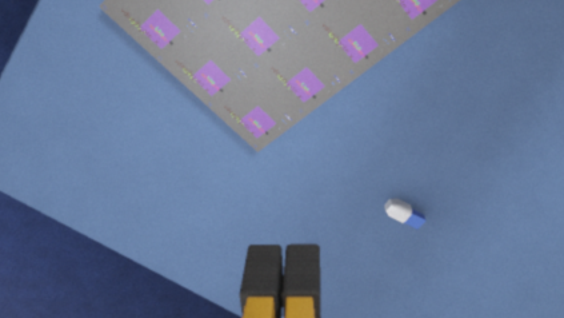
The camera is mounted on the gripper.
Are my fingertips within 77 centimetres of the plug? Write 1 for yes and 0 for no.
1

Moving forward 50 centimetres along where it's aimed, does the hand stay short of the surface at (430, 119)? Write 1 for yes and 0 for no.
0

Relative to the hand, does the surface at (87, 150) fall on the left or right?
left

What's the distance to the surface at (367, 218) from the camera position, in cm?
45.1

quick check: the surface at (367, 218) left or right of the tool tip
right

Figure out whether the surface at (430, 119) lies left or right of the hand.
right

